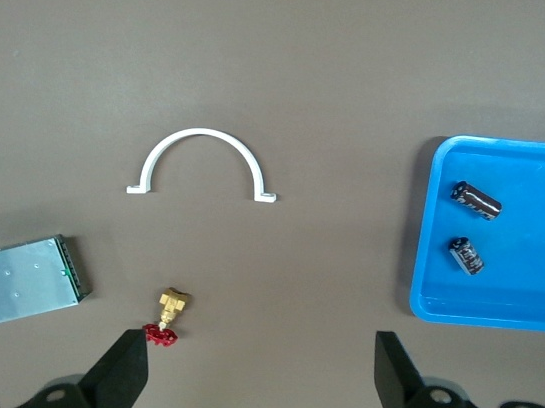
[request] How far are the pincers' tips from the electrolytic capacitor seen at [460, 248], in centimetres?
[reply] approx. 44.3 centimetres
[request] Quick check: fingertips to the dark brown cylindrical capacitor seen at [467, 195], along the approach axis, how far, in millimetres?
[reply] approx. 355 millimetres
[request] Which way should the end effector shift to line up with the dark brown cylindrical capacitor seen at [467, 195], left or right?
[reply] right
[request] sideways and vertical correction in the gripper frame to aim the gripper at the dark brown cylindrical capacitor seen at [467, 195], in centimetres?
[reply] right 25.2 centimetres; up 4.4 centimetres
